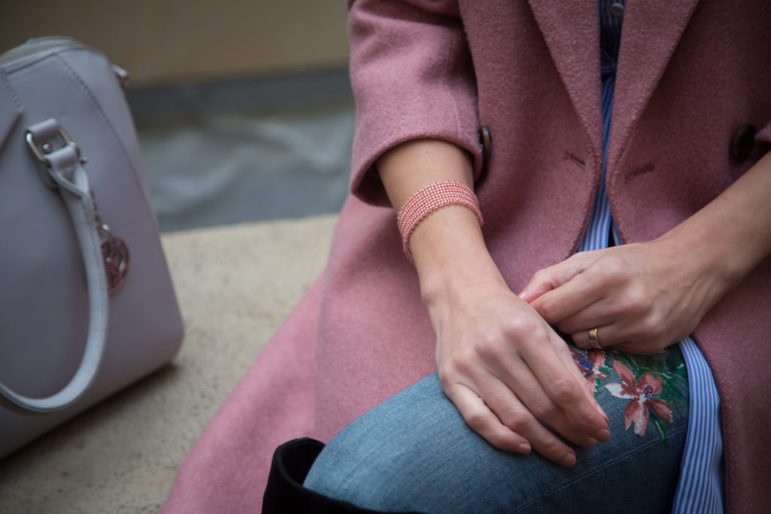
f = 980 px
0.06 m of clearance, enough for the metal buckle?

Yes

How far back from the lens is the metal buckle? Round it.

0.81 m

